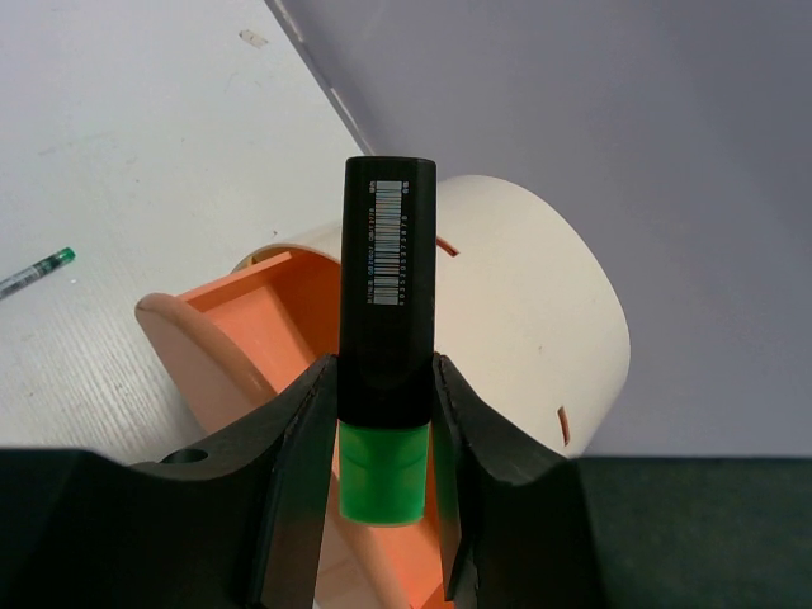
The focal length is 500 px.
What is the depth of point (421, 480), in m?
0.14
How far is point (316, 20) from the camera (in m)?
0.63
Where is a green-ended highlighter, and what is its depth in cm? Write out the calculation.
Position in the image: (390, 190)
Opposite edges: (382, 526), (390, 158)
Span in pixels = √((390 - 382)² + (526 - 158)²) = 368 px
Physical span ≈ 10.2 cm
Depth = focal length · physical span / span in pixels = 500 · 10.2 / 368 = 13.9 cm
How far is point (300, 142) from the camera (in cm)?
56.0
